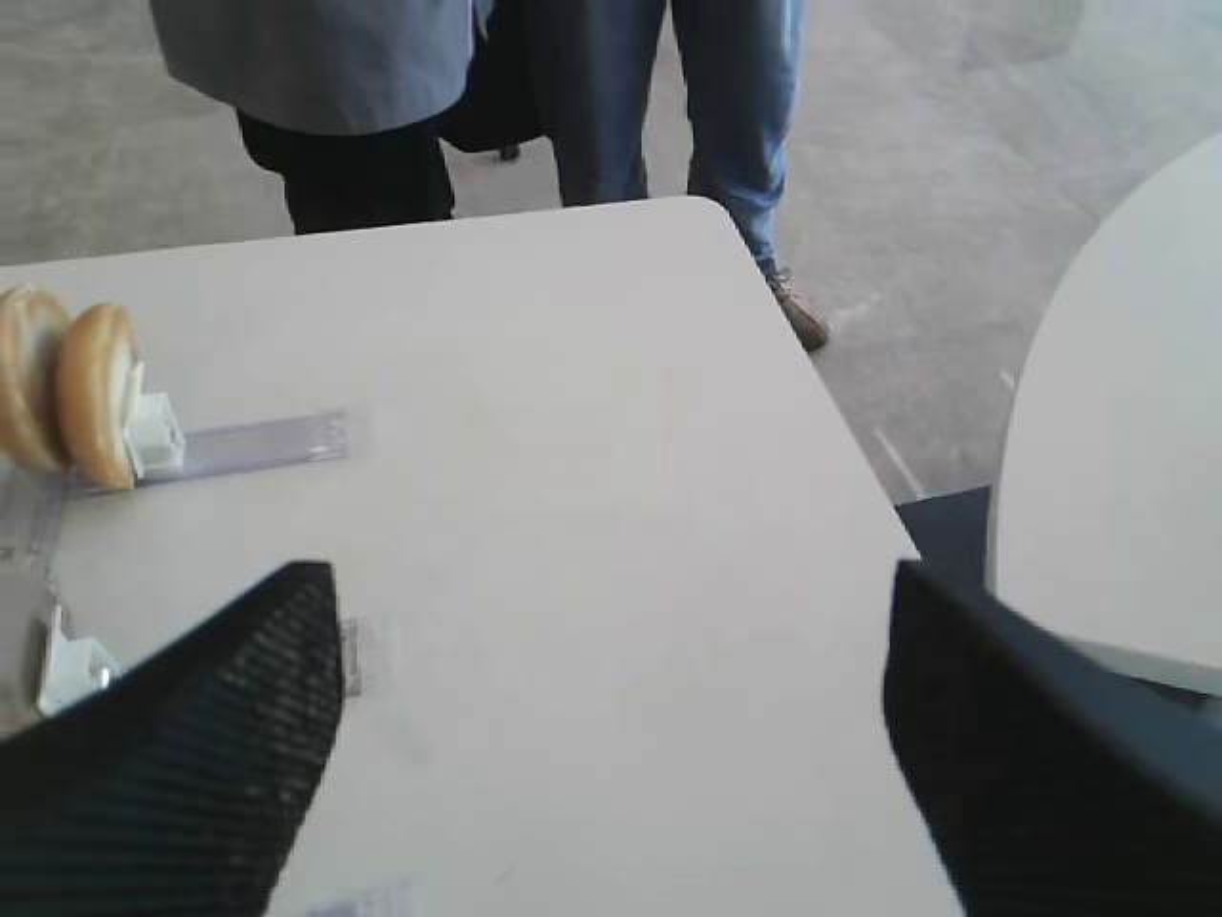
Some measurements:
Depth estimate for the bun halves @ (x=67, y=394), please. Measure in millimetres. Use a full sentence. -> The bun halves @ (x=67, y=394) lies at roughly 452 mm from the camera.
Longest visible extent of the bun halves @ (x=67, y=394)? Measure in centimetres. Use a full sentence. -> In real life, the bun halves @ (x=67, y=394) is about 9.2 cm long.
